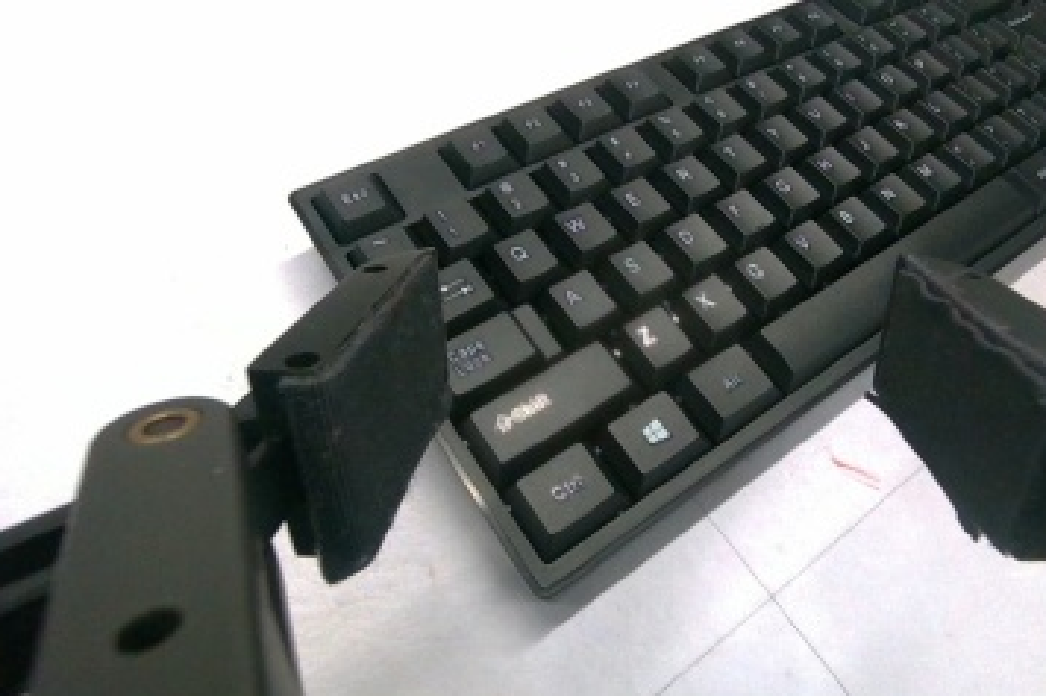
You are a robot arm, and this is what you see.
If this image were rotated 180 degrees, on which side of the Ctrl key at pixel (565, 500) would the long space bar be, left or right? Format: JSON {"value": "left"}
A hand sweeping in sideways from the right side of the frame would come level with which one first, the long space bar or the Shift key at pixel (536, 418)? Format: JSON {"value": "the long space bar"}
